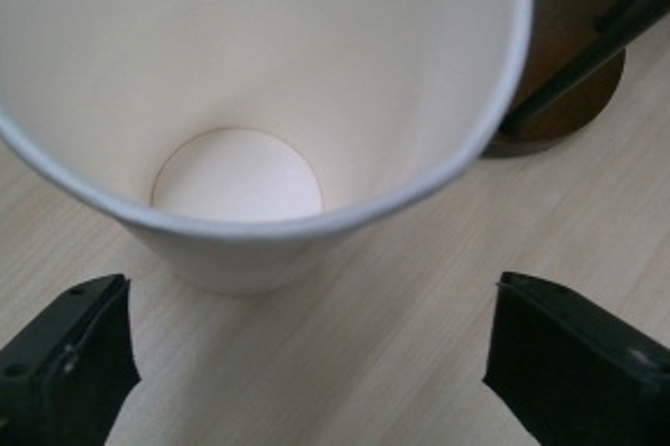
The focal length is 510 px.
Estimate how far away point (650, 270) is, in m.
0.187
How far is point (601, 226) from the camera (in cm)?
19.0
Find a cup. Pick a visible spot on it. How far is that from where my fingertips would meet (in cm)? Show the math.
Where the fingertips would meet: pixel (306, 305), depth ≈ 11.4 cm
Cup: pixel (247, 119), depth ≈ 18.0 cm
Forward = object depth - fingertip depth = 18.0 - 11.4 = 6.6 cm
Right of the fingertips ≈ -1.5 cm
Down from the fingertips ≈ -6.2 cm
Total distance = √(forward² + right² + down²) = √(6.6² + (-1.5)² + (-6.2)²) = 9.2 cm
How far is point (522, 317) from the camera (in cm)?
8.7
